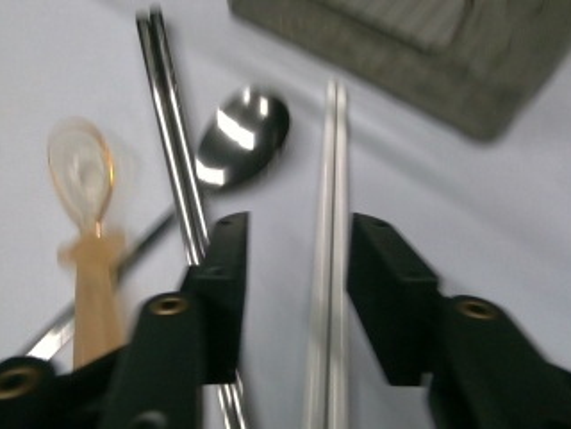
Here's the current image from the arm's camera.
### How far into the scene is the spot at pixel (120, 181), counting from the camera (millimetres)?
approx. 164 mm

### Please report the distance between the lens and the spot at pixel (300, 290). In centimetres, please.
approx. 14 cm

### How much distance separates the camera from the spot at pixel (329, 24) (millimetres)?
approx. 167 mm

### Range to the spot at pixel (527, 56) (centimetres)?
approx. 13 cm

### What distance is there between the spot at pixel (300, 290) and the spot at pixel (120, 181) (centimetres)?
approx. 9 cm

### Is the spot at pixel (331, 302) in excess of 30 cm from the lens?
no

